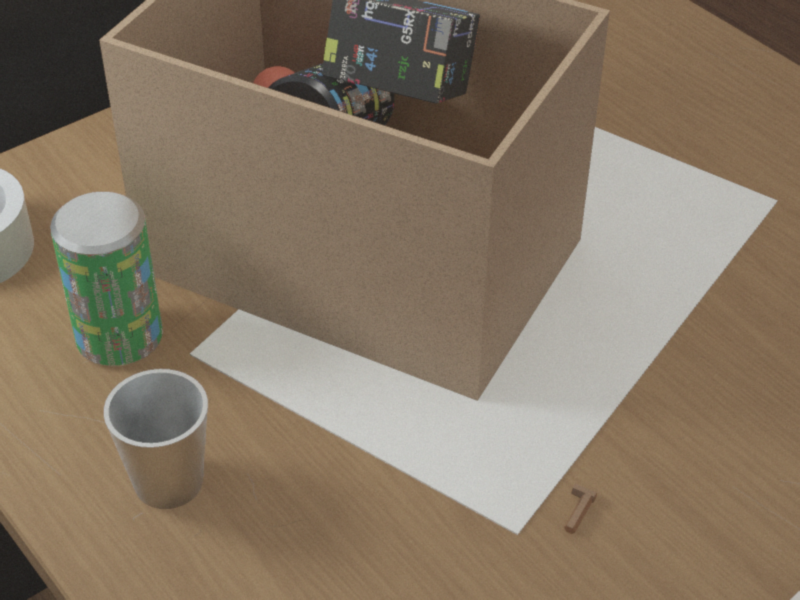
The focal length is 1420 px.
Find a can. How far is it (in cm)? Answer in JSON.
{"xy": [108, 278], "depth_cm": 100.2}
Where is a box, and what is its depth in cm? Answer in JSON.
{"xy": [401, 47], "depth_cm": 100.1}
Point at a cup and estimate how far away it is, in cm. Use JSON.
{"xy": [158, 420], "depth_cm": 98.3}
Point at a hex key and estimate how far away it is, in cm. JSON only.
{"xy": [580, 507], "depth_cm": 96.9}
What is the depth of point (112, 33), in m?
0.994
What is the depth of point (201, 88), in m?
0.970
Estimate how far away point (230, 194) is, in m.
1.027
